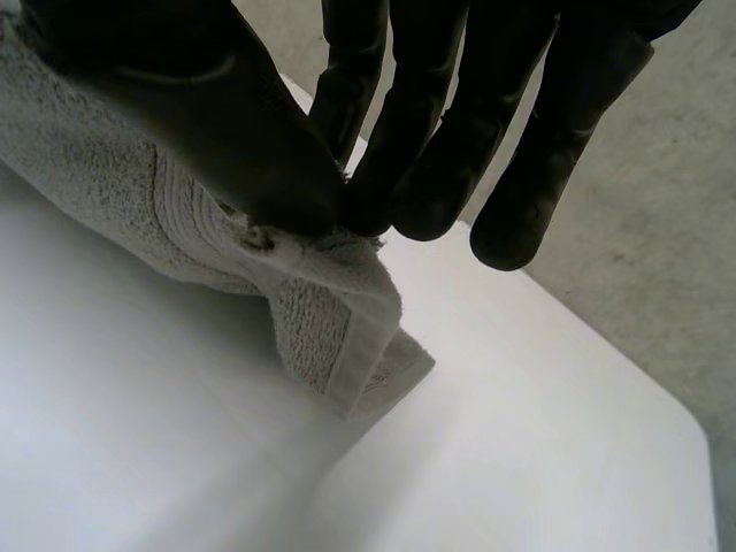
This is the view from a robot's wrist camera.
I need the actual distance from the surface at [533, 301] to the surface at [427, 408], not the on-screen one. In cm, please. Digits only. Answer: 33.5
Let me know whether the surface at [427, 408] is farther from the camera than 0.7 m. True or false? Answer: False.
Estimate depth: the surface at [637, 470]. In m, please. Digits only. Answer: 0.470
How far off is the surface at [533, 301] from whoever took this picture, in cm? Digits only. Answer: 65.2
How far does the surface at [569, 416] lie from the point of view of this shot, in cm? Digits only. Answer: 48.1
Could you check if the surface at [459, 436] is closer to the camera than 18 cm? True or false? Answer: False.
